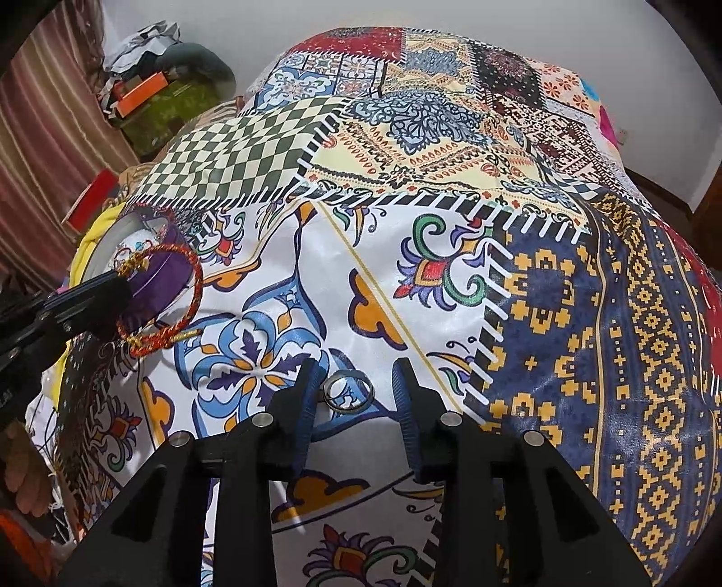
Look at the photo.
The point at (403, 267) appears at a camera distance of 12.9 cm.
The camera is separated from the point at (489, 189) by 12.5 cm.
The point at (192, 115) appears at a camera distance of 107.7 cm.
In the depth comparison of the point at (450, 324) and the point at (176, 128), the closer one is the point at (450, 324).
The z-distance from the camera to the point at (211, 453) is 6.2 cm.
